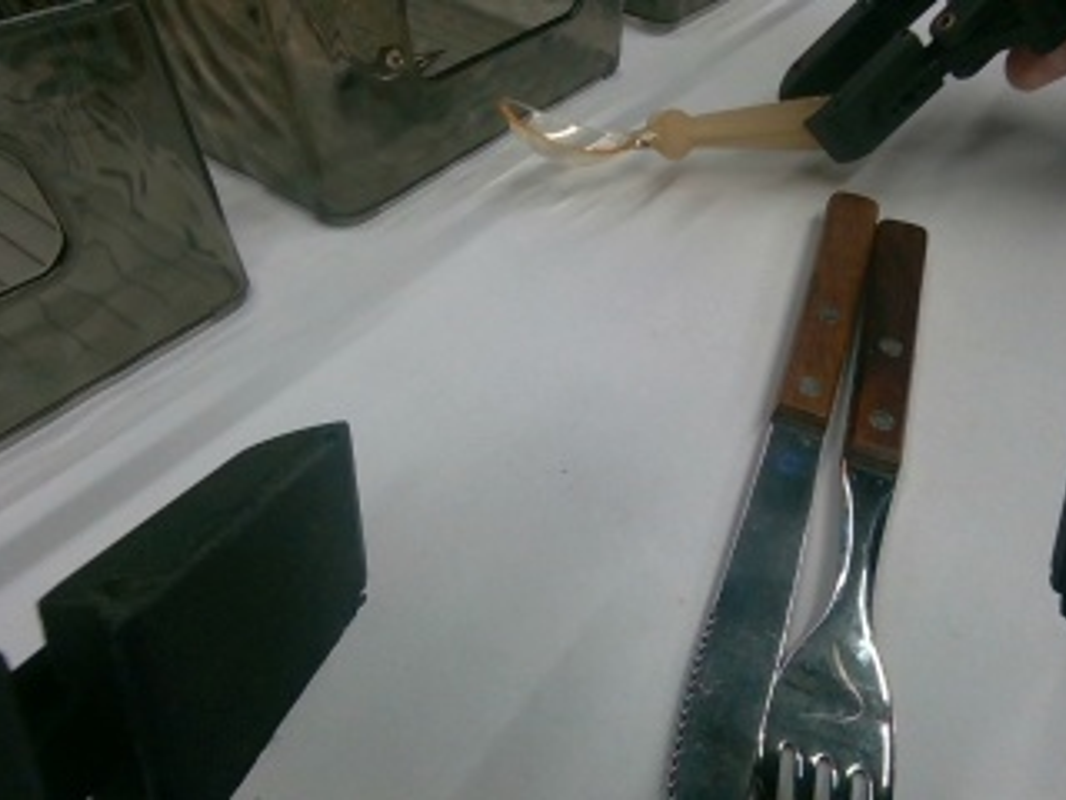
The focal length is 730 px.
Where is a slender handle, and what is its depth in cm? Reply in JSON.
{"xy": [761, 125], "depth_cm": 23.6}
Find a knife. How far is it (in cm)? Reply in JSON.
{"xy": [744, 625], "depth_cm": 14.1}
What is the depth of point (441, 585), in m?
0.145
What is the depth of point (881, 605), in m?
0.152
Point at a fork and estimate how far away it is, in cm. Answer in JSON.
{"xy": [827, 728], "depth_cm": 13.1}
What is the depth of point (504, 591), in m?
0.146
